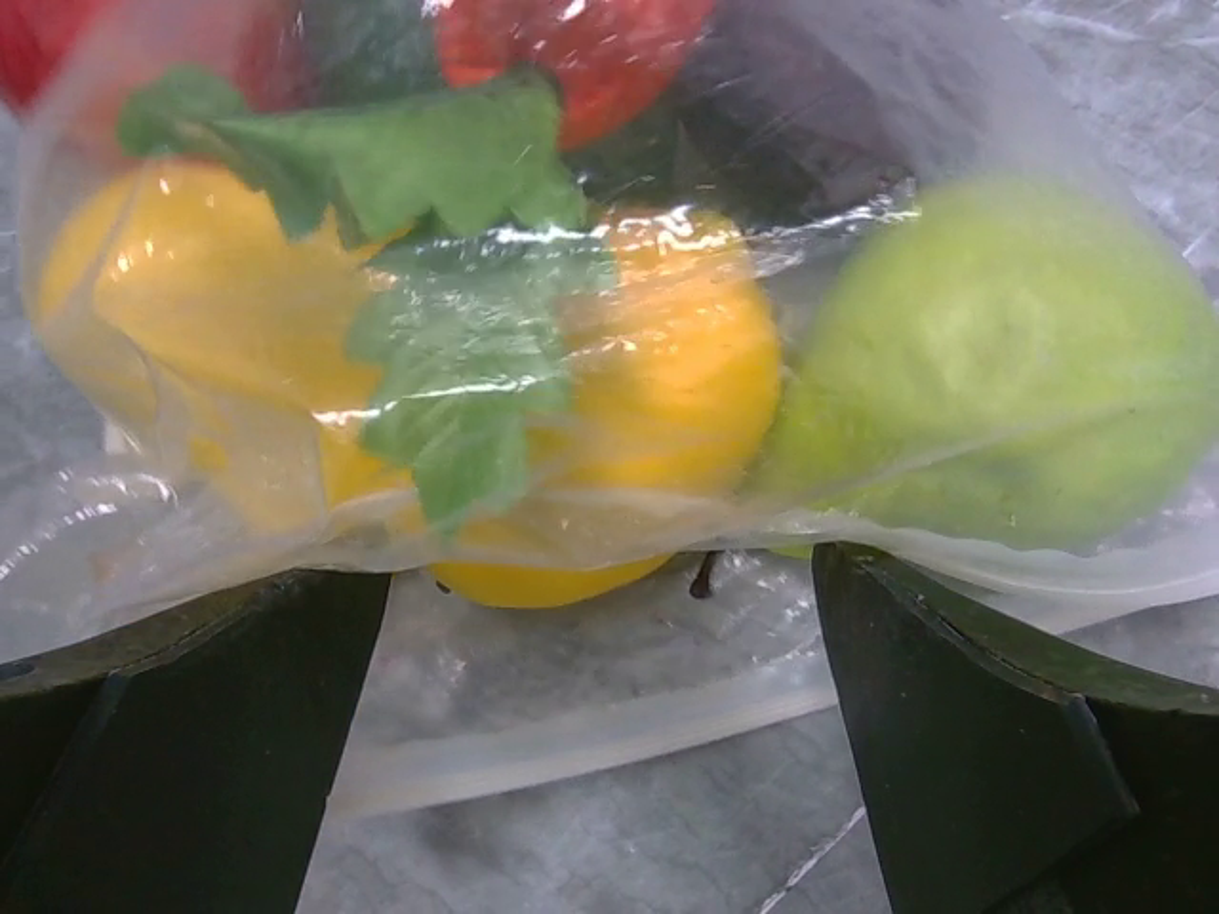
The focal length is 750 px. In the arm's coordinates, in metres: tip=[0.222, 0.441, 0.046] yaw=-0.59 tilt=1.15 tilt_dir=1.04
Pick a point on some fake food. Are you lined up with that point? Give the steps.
Fake food: pixel (646, 383)
Where the gripper would land if it went straight down: (620, 565)
Gap right in the picture ≈ 0.013 m
Gap up in the picture ≈ 0.022 m
Picture right, in the arm's axes = (cos(yaw), sin(yaw)) = (cos(-0.59), sin(-0.59)) = (0.831, -0.556)
Picture up, in the arm's axes = (-sin(yaw), cos(yaw)) = (0.556, 0.831)
Move = gap right × picture right + gap up × picture up = 0.013 × (0.831, -0.556) + 0.022 × (0.556, 0.831) = (0.023, 0.011) m
Goal = tip + move = (0.222, 0.441) + (0.023, 0.011) = (0.245, 0.452) m
Length of the move = √(0.023² + 0.011²) = 0.025 m
Lined up (within 0.02 m)? 0.025 ≥ 0.02, so no
